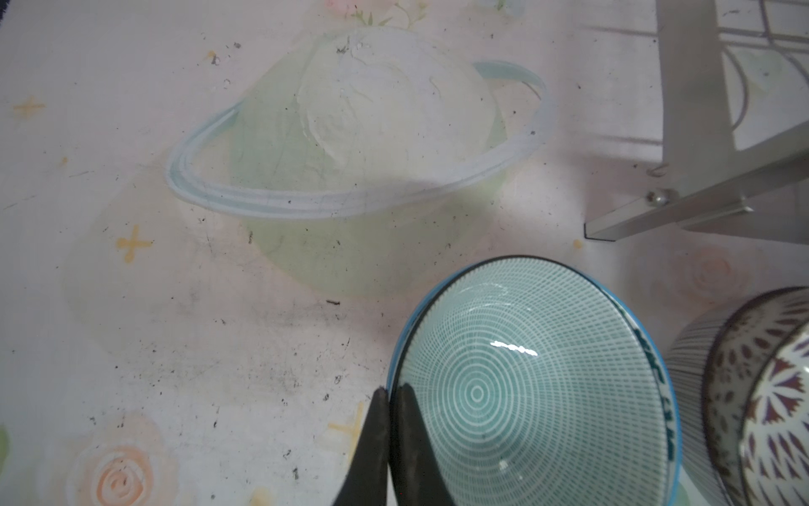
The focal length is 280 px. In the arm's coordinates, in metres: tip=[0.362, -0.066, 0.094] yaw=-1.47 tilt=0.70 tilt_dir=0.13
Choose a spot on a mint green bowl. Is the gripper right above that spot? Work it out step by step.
Mint green bowl: at (529, 362)
Where the gripper would land: (395, 366)
Error right in the picture ≈ 0.061 m
Error up in the picture ≈ 0.009 m
Picture right, in the arm's axes = (cos(yaw), sin(yaw)) = (cos(-1.47), sin(-1.47)) = (0.101, -0.995)
Picture up, in the arm's axes = (-sin(yaw), cos(yaw)) = (0.995, 0.101)
Move = error right · picture right + error up · picture up = 0.061 · (0.101, -0.995) + 0.009 · (0.995, 0.101) = (0.015, -0.060) m
Target = tip + move = (0.362, -0.066) + (0.015, -0.060) = (0.377, -0.126) m
Distance to move = √(0.015² + (-0.060)²) = 0.062 m
Lined up (within 0.02 m)? 0.062 ≥ 0.02, so no
